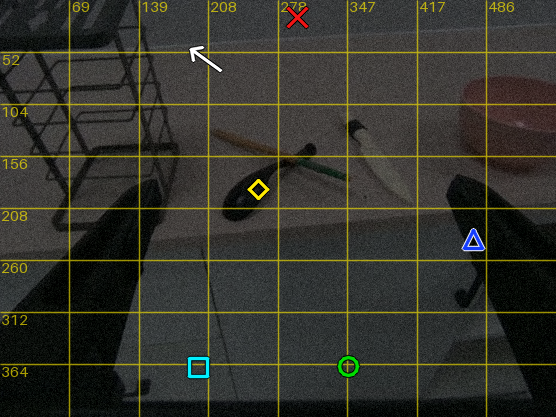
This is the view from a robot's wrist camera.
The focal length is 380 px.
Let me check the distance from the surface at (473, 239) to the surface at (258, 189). 12.6 inches
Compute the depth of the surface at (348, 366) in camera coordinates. 27.1 inches
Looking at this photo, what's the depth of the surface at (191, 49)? 33.2 inches
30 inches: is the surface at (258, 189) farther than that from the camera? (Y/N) N
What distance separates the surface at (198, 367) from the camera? 24.8 inches
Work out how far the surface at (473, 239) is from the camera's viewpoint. 4.5 inches
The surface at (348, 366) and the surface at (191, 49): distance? 28.8 inches
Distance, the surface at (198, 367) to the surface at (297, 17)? 29.2 inches
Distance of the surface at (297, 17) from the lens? 33.3 inches
